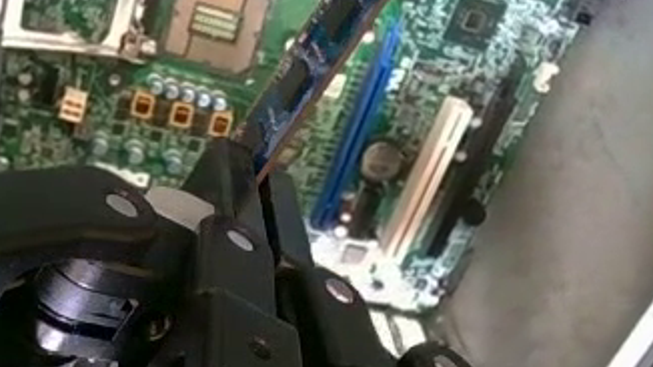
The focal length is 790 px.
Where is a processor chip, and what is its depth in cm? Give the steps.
Location: (221, 13)
Endpoints: (173, 10), (258, 34)
Apparent size = √((258 − 173)² + (34 − 10)²) = 88 px
True size ≈ 3.8 cm
Distance from the camera = focal length × true size ÷ apparent size = 790 × 3.8 ÷ 88 = 34.1 cm
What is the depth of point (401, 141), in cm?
37.6
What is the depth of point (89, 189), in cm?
11.1
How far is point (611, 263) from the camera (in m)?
0.302
